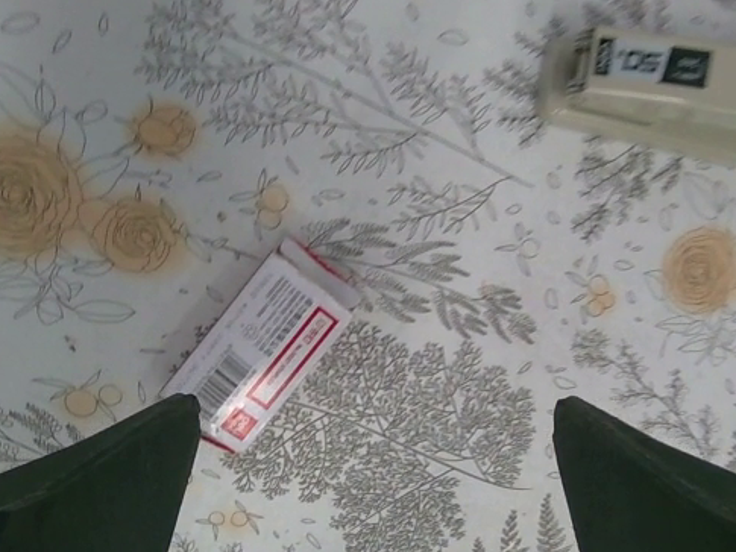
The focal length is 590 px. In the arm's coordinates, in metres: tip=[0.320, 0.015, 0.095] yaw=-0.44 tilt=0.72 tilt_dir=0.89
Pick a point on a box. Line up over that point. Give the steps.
Box: at (287, 316)
Going straight down, the gripper lands at: (333, 346)
Offset right in the image ≈ -0.017 m
Offset up in the image ≈ 0.012 m
Image right, in the arm's axes = (cos(yaw), sin(yaw)) = (cos(-0.44), sin(-0.44)) = (0.905, -0.426)
Image up, in the arm's axes = (-sin(yaw), cos(yaw)) = (0.426, 0.905)
Move = offset right * image right + offset up * image up = -0.017 * (0.905, -0.426) + 0.012 * (0.426, 0.905) = (-0.010, 0.018) m
Goal = tip + move = (0.320, 0.015) + (-0.010, 0.018) = (0.310, 0.033) m
Distance to move = sqrt((-0.010)^2 + 0.018^2) = 0.021 m
Lined up before moving (within 0.02 m)? 0.021 >= 0.02, so no
